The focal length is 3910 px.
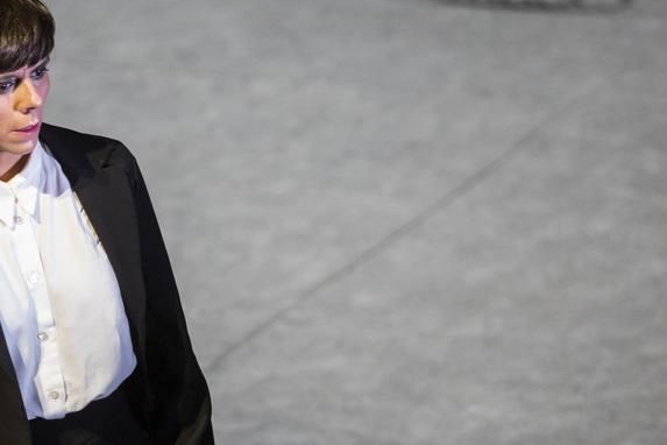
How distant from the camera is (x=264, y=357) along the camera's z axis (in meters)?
10.7

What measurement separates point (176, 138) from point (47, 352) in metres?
7.32

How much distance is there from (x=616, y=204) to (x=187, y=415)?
5890 mm

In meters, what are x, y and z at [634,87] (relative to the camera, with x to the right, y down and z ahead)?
(1.01, -0.45, 13.20)

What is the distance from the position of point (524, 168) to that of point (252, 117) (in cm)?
127

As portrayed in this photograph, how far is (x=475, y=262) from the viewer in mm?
11448

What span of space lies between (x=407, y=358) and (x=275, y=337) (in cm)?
46

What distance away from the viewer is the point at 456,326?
10875 millimetres

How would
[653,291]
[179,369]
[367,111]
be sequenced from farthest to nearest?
[367,111] → [653,291] → [179,369]

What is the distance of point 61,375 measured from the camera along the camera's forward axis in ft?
18.9

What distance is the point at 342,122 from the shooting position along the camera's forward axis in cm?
1307

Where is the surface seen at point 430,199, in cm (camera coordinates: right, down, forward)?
(30, -7, 1211)

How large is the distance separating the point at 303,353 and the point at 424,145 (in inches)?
81.9

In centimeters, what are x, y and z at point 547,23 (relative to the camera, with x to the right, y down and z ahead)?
(78, -72, 1420)

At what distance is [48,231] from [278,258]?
19.4ft

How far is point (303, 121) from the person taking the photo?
1314 cm

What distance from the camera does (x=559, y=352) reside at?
1057 cm

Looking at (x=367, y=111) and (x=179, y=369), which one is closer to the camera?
(x=179, y=369)

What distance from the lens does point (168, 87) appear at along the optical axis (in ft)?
44.9

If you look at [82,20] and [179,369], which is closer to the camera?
[179,369]

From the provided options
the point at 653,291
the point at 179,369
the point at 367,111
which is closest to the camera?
the point at 179,369

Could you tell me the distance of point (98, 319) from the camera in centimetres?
577

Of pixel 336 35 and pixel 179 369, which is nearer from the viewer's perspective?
pixel 179 369
